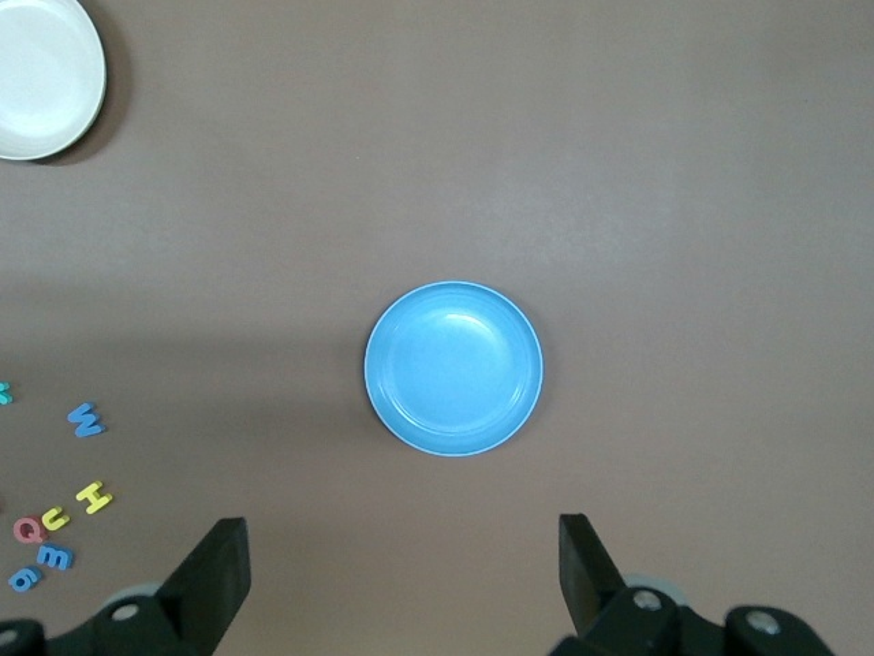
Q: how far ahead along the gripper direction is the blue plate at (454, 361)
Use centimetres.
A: 43.8
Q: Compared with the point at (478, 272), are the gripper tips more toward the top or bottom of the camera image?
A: bottom
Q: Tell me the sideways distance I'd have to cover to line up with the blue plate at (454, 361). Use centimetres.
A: right by 3.1
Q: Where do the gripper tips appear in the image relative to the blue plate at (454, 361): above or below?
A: below
